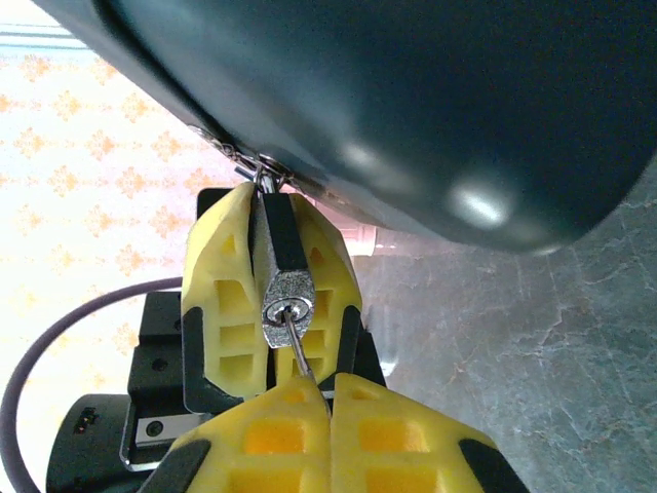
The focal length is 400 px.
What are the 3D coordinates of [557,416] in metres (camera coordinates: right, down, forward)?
(0.079, 0.061, 0.140)

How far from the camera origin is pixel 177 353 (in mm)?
162

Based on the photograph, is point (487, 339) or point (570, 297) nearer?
point (570, 297)

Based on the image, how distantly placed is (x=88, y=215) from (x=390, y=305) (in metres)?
0.61

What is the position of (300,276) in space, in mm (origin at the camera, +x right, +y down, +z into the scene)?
(-8, 8, 94)

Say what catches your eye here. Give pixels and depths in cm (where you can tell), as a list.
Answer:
- small dark metal padlock [285, 306]: 9.9 cm
- thin silvery key [302, 357]

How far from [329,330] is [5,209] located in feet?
2.75

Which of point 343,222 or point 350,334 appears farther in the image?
point 343,222

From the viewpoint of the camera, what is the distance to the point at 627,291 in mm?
110

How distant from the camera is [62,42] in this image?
725 millimetres

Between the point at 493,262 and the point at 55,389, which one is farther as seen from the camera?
the point at 55,389

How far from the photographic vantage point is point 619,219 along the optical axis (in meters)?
0.11

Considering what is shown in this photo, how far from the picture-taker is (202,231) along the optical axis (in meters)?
0.12

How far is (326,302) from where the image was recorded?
4.79 inches

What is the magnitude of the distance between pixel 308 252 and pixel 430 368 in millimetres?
202

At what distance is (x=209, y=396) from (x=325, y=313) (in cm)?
4.5

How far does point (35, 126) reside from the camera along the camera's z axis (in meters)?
0.73

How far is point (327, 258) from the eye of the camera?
11.6 centimetres
